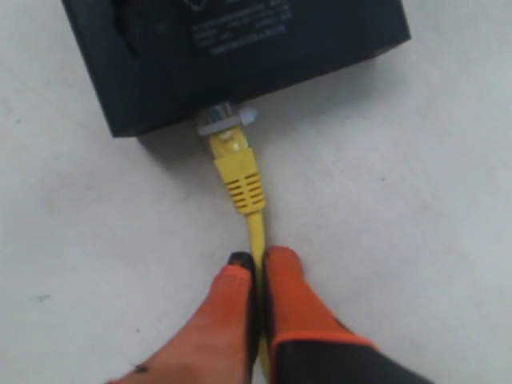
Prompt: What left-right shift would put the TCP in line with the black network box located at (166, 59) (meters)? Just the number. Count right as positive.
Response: -0.023

